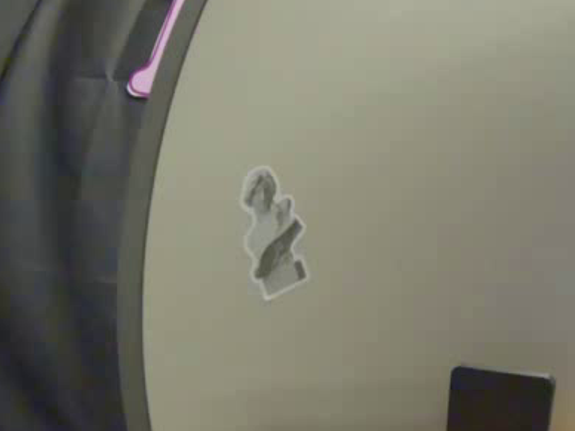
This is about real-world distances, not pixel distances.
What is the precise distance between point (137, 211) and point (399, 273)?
139 millimetres

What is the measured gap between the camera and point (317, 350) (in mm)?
179

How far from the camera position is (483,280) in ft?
0.475

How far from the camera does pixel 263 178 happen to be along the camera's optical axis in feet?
0.658

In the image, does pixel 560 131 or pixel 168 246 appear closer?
pixel 560 131

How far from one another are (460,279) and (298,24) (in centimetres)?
14.6

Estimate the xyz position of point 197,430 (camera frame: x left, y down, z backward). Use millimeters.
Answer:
(54, 115, -211)

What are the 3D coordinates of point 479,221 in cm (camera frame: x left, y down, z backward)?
(-6.3, 0.2, -14.8)

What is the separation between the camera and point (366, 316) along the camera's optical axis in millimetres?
168

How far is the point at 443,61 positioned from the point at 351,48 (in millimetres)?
42

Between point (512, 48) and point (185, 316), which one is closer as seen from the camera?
point (512, 48)

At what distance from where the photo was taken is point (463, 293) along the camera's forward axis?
0.148 m

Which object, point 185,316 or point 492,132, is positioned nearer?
point 492,132

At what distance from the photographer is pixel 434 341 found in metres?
0.152

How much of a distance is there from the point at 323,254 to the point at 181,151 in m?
0.096

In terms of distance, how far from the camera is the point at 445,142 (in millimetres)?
158

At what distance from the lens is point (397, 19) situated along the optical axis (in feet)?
0.574

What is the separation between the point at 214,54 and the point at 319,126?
84 millimetres

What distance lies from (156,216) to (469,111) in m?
0.156

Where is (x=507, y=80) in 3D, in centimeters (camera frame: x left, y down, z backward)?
(-7.4, -5.5, -14.7)

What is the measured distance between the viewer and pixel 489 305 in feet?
0.468
